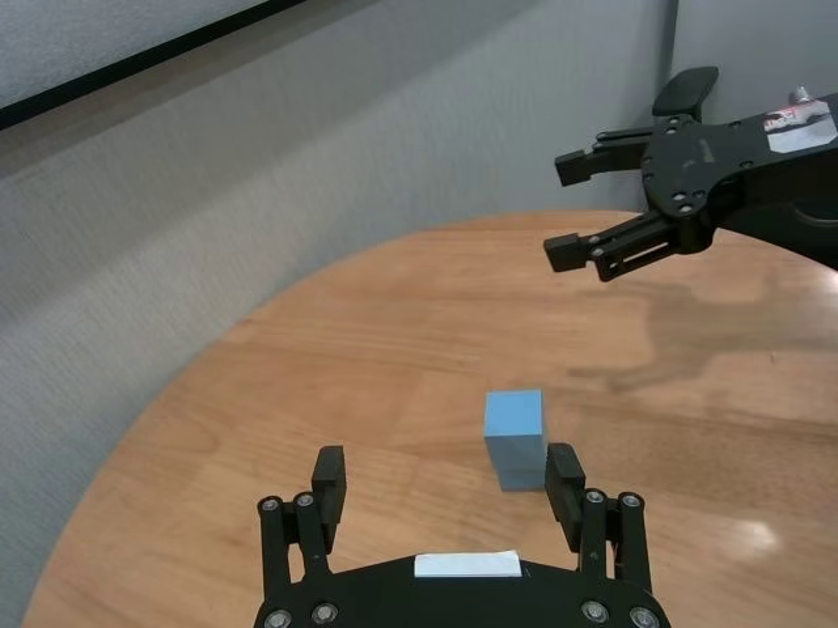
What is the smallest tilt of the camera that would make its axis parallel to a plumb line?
About 53°.
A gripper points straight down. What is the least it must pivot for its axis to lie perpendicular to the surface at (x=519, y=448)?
About 86°.
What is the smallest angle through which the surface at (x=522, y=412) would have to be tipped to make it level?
About 0°.
